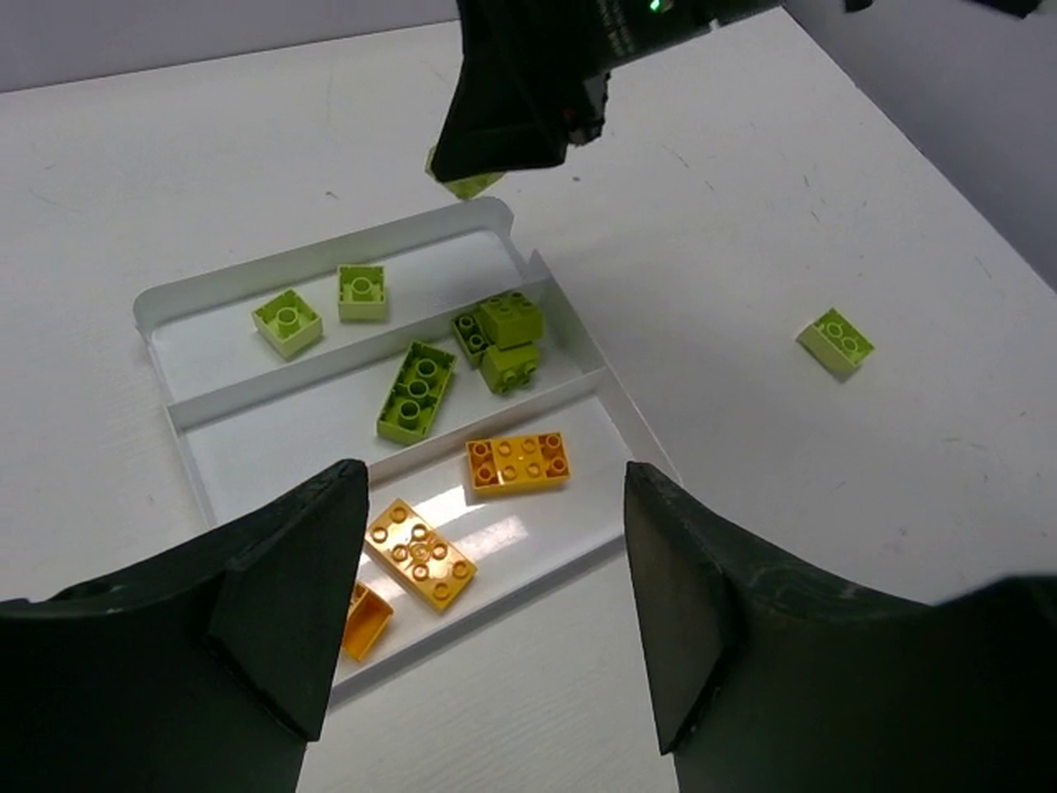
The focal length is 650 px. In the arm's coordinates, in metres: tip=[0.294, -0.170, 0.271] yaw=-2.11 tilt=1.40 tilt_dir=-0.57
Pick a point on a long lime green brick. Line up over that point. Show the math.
Long lime green brick: pixel (418, 392)
Going straight down, the gripper lands at: (418, 642)
Error right in the picture: about -0.012 m
Error up in the picture: about 0.159 m
Picture right, in the arm's axes = (cos(yaw), sin(yaw)) = (cos(-2.11), sin(-2.11)) = (-0.513, -0.858)
Picture up, in the arm's axes = (-sin(yaw), cos(yaw)) = (0.858, -0.513)
Move = error right * picture right + error up * picture up = -0.012 * (-0.513, -0.858) + 0.159 * (0.858, -0.513) = (0.143, -0.071) m
Target = tip + move = (0.294, -0.170) + (0.143, -0.071) = (0.437, -0.241) m
Length of the move = sqrt(0.143^2 + (-0.071)^2) = 0.160 m
Lined up before the move (within 0.02 m)? 0.160 >= 0.02, so no
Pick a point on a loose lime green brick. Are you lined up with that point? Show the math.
Loose lime green brick: pixel (836, 337)
Going straight down, the gripper lands at: (418, 642)
Error right in the picture: about 0.306 m
Error up in the picture: about 0.239 m
Picture right, in the arm's axes = (cos(yaw), sin(yaw)) = (cos(-2.11), sin(-2.11)) = (-0.513, -0.858)
Picture up, in the arm's axes = (-sin(yaw), cos(yaw)) = (0.858, -0.513)
Move = error right * picture right + error up * picture up = 0.306 * (-0.513, -0.858) + 0.239 * (0.858, -0.513) = (0.048, -0.385) m
Target = tip + move = (0.294, -0.170) + (0.048, -0.385) = (0.342, -0.555) m
Length of the move = sqrt(0.048^2 + (-0.385)^2) = 0.388 m
Lined up (within 0.02 m)? 0.388 >= 0.02, so no
